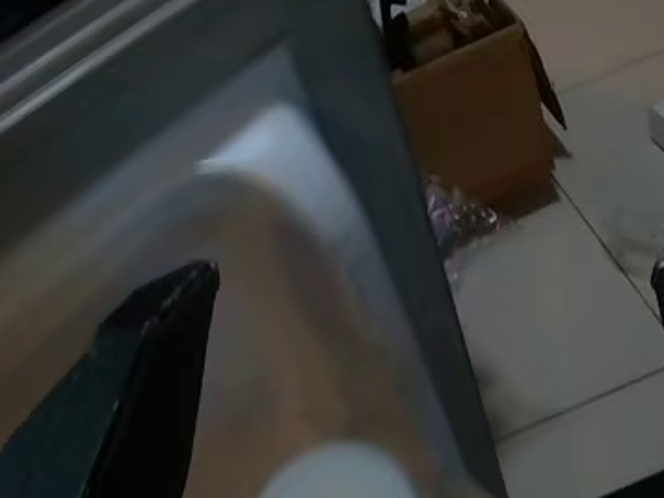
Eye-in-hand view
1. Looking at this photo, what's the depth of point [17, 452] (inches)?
Close to 2.9 in.
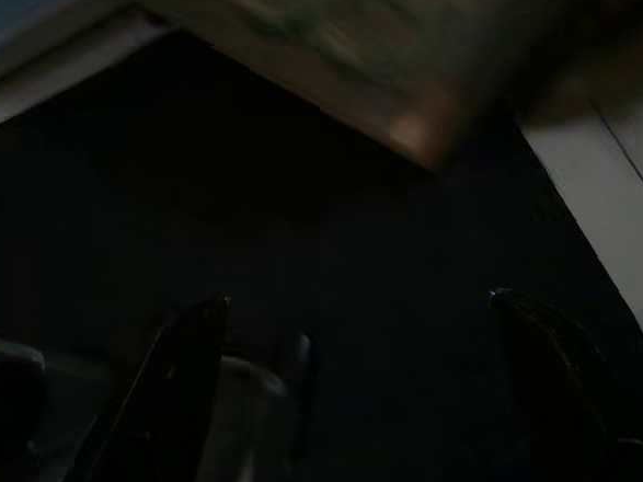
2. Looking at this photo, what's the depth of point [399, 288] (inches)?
Close to 24.4 in.
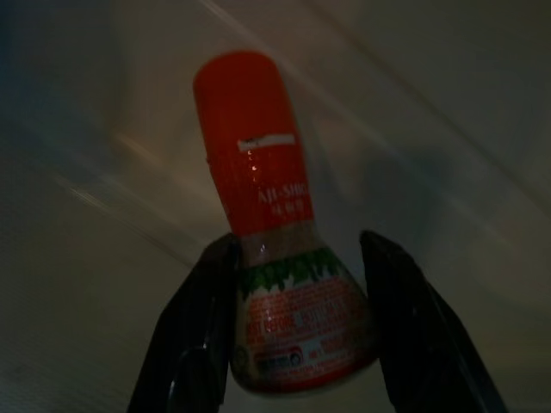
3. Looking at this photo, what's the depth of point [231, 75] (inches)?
Close to 4.0 in.
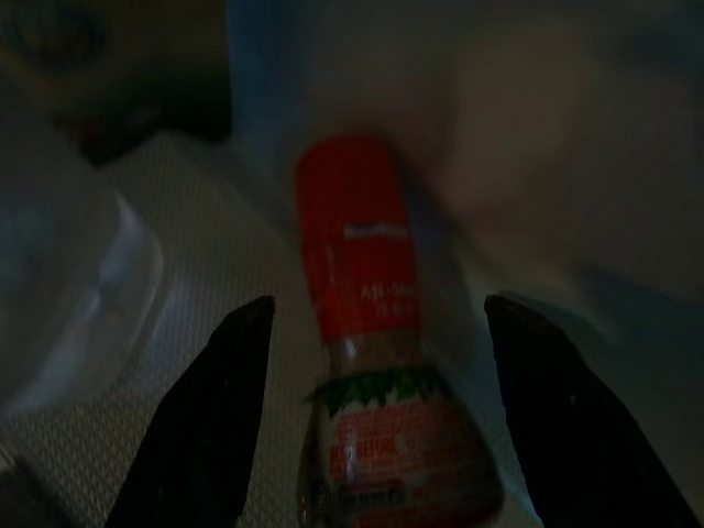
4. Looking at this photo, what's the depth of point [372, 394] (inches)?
Close to 4.1 in.
